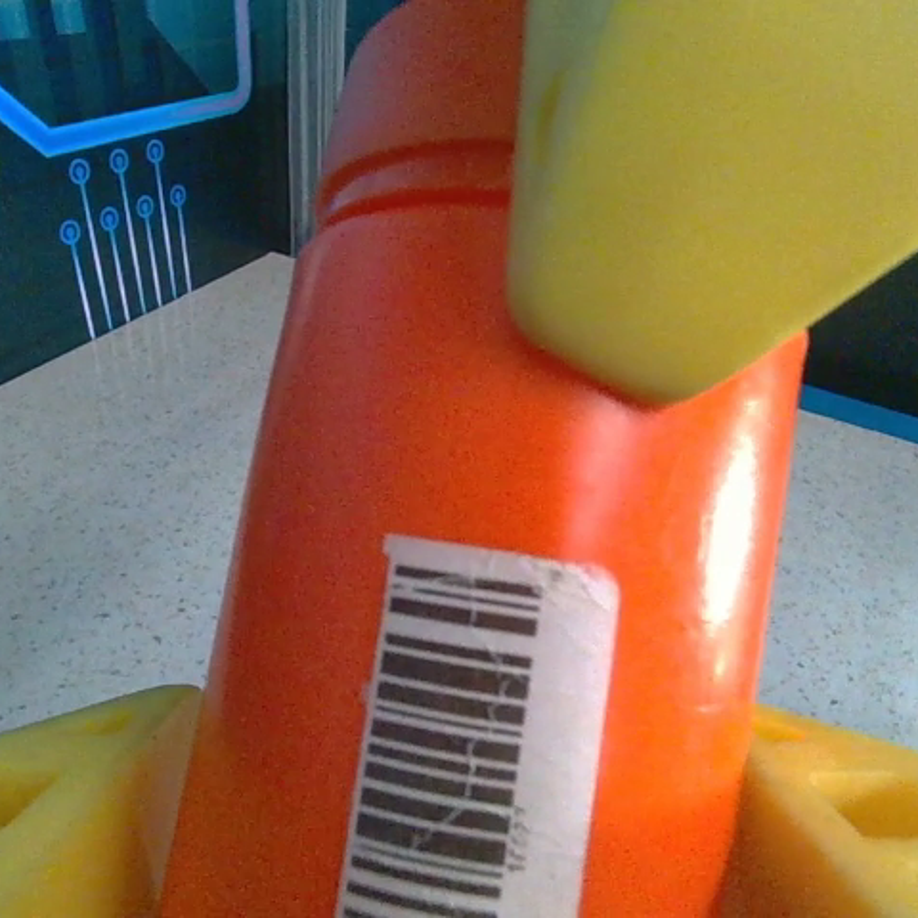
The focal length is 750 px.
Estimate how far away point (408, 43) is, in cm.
6.3
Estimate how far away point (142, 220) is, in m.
0.594
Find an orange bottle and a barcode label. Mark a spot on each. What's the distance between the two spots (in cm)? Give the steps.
Orange bottle: at (488, 645), depth: about 5.3 cm
Barcode label: at (471, 813), depth: about 5.3 cm
Difference in the image plane: about 1.2 cm
Depth difference = 5.3 - 5.3 = 0.0 cm
Straight-line distance = sqrt(difference in the image plane^2 + depth difference^2) = sqrt(1.2^2 + 0.0^2) = 1.2 cm
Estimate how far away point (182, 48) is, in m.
0.572
